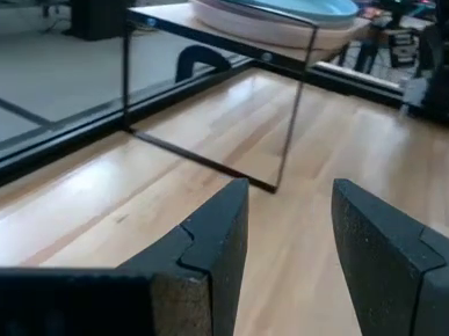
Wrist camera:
The cream-white plate at <270, 26> appears at a camera distance of 333 mm.
The lateral and vertical move bringing the gripper in line with the cream-white plate at <270, 26> is 2 mm to the left and 29 mm up.
